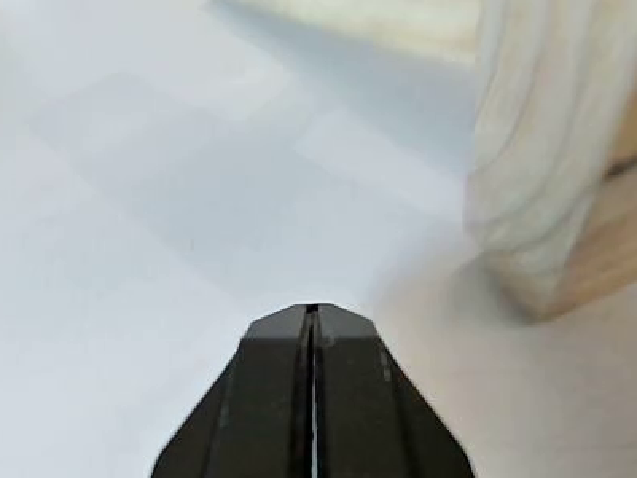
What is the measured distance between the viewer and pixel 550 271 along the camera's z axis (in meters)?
0.107

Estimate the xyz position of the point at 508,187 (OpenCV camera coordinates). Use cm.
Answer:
(4.1, -1.1, 10.6)

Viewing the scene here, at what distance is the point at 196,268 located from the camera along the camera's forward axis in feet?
0.501

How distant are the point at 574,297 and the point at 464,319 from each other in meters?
0.025

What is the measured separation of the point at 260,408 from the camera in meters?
0.063

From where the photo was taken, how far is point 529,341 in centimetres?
11.2

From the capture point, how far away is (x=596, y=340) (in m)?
0.109

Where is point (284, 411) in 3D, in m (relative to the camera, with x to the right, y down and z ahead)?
(-0.005, 0.023, 0.063)

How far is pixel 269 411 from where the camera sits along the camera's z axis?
0.207 feet

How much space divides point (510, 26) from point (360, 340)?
0.212ft

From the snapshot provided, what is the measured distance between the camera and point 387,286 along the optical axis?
0.430 ft

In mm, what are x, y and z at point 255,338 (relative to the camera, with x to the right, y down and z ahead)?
(-10, 16, 76)

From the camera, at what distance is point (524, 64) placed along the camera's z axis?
0.308 feet

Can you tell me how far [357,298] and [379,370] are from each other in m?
0.061

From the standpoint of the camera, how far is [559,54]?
0.089 m

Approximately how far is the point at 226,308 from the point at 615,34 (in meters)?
0.107
